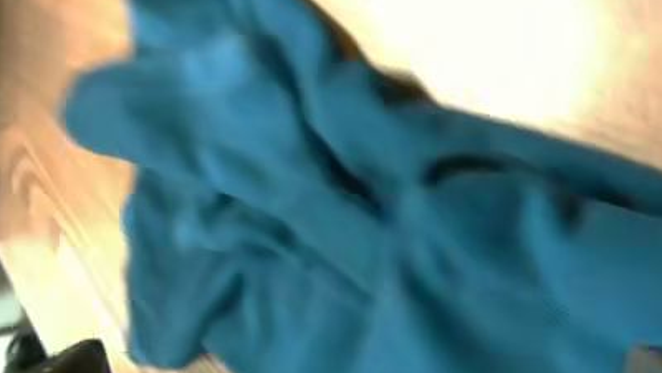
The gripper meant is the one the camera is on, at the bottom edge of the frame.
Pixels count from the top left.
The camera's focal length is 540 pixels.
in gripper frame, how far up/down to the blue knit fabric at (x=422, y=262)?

down 45 millimetres

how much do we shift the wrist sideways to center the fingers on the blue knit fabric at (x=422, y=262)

right 16 millimetres

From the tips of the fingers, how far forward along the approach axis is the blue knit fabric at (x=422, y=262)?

101 millimetres

